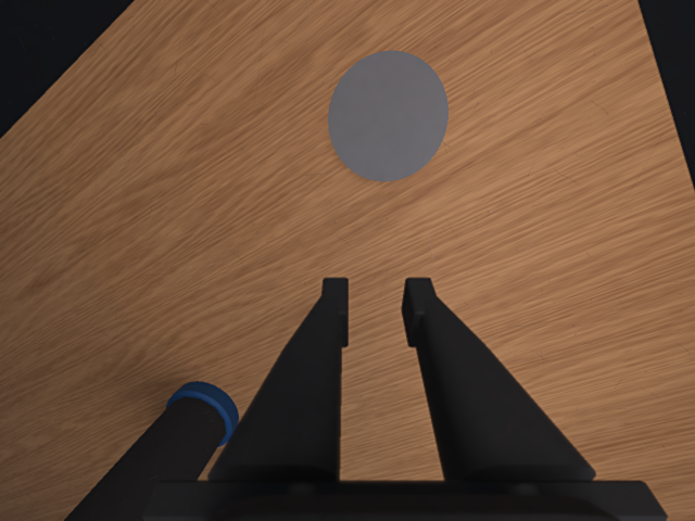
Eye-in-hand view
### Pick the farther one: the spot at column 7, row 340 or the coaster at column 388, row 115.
spot at column 7, row 340

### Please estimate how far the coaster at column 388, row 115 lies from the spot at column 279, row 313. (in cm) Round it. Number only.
22

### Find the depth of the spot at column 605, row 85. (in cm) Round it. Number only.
22

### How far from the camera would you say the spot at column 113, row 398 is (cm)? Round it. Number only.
42

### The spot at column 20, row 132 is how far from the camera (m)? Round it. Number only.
0.32

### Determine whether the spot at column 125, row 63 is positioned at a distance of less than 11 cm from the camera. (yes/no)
no

